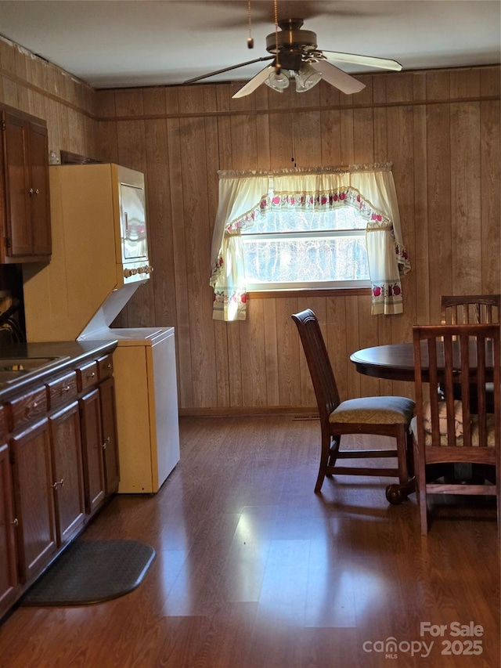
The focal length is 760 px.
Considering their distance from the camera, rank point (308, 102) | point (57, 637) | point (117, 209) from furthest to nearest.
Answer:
point (308, 102)
point (117, 209)
point (57, 637)

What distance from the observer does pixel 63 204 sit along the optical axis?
4215 millimetres

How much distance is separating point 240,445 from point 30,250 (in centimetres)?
202

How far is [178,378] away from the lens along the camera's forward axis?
19.8 feet

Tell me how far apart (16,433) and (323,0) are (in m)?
2.66

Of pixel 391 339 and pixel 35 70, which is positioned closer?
pixel 35 70

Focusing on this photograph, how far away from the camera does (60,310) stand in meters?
4.27

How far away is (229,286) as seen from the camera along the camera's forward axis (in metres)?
5.84

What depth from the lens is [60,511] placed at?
3270 millimetres

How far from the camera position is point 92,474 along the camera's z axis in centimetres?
372

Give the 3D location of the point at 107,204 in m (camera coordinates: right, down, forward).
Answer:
(-0.78, -0.71, 4.17)

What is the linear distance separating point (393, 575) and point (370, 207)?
3.27 metres

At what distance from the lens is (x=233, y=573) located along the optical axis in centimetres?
314

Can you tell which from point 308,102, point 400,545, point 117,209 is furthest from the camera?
point 308,102

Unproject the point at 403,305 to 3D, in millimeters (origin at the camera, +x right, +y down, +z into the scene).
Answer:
(1160, -220, 5785)

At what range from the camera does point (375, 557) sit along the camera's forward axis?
3236 millimetres

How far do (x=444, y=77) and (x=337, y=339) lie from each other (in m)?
2.08

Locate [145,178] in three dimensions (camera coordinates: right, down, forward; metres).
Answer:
(-0.82, -1.21, 5.93)

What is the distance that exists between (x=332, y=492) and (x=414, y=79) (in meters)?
3.21

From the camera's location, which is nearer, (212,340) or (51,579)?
(51,579)

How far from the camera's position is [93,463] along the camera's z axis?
12.3 ft

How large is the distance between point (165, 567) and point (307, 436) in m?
2.27

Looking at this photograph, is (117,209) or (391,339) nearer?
(117,209)
